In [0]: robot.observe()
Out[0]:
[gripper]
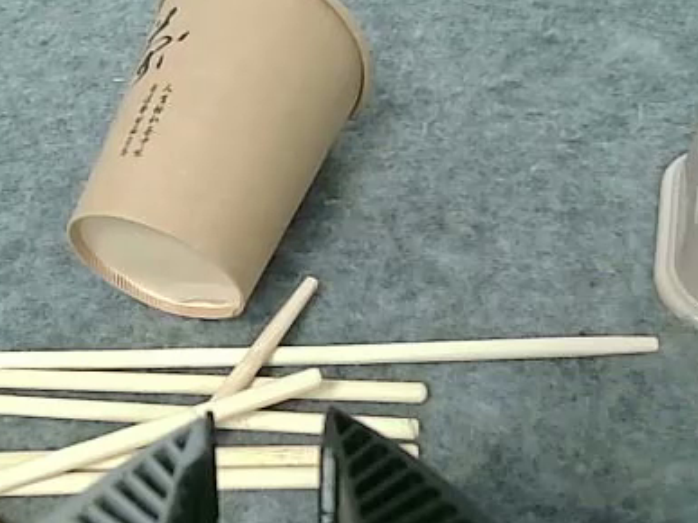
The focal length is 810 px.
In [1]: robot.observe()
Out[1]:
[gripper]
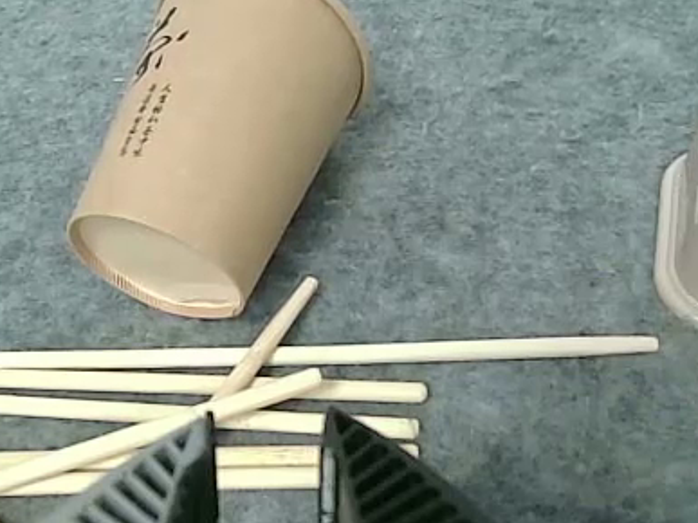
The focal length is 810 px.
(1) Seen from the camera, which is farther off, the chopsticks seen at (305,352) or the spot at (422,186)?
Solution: The spot at (422,186) is the farther one.
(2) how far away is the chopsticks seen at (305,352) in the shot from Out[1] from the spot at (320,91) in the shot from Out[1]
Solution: I get 2.8 in.
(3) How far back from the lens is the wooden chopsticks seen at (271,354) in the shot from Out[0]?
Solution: The wooden chopsticks seen at (271,354) in the shot from Out[0] sits about 8.6 in away.
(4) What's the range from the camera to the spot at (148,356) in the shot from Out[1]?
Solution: Depth: 8.7 in.
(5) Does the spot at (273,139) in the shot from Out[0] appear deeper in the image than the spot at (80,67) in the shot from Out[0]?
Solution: No
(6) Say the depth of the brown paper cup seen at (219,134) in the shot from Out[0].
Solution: Close to 8.1 in.
